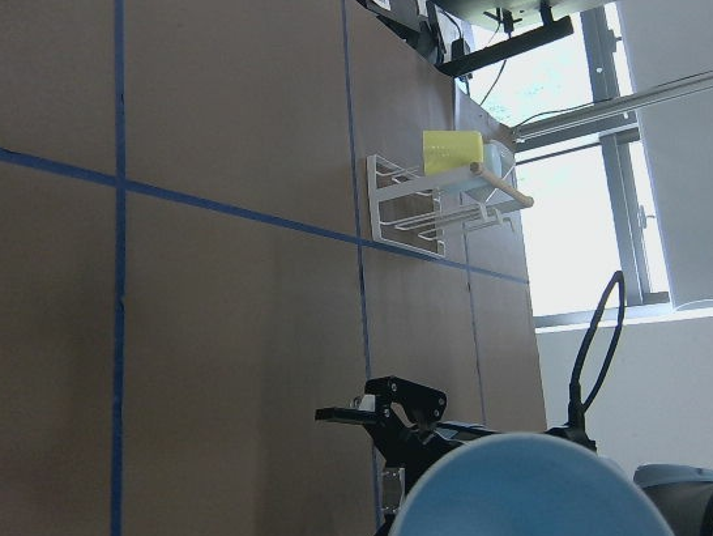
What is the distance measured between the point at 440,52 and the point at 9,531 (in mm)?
1290

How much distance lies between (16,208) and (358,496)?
0.526 meters

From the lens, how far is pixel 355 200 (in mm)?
868

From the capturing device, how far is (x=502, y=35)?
1.414 metres

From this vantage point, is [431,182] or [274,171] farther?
[431,182]

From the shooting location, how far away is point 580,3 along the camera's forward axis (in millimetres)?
1330

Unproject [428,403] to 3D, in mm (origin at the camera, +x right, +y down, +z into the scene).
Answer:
(61, 113, 514)

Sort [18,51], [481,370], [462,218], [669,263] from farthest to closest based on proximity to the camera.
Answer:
1. [669,263]
2. [481,370]
3. [462,218]
4. [18,51]

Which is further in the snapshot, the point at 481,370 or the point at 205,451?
the point at 481,370

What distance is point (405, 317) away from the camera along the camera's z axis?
94.8cm

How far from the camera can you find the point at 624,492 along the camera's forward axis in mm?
231

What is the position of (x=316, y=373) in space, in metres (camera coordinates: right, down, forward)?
(-0.048, 0.126, 0.730)

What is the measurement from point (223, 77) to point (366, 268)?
1.090 feet

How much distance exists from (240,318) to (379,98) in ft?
1.647

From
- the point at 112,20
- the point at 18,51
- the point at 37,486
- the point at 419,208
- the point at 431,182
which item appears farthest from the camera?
the point at 419,208

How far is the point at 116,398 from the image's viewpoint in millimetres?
496

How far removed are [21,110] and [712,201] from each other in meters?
2.545

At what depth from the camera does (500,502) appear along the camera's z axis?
241 millimetres

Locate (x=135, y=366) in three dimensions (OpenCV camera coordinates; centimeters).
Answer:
(-18.8, 8.4, 51.4)

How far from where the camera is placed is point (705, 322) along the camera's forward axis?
2.371 meters

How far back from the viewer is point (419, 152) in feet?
3.563

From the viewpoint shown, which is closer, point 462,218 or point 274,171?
point 274,171

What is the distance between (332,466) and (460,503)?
0.522m
